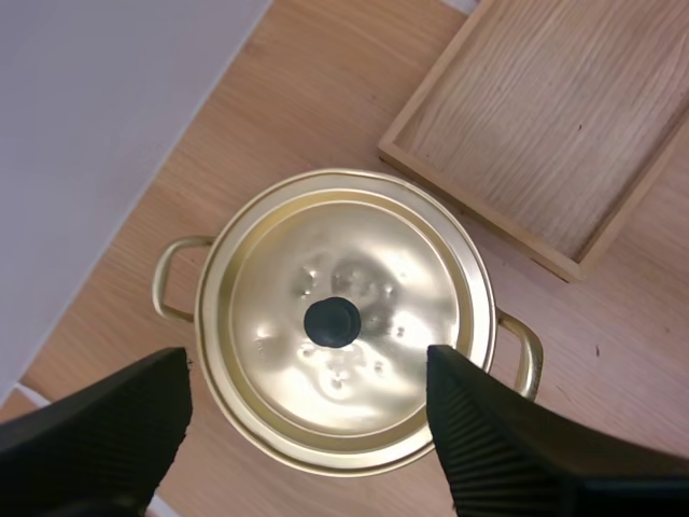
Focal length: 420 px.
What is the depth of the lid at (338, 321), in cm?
23.4
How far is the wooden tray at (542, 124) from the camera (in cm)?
26.9
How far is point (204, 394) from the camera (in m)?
0.32
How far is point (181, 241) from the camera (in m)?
0.24
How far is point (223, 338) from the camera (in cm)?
24.7
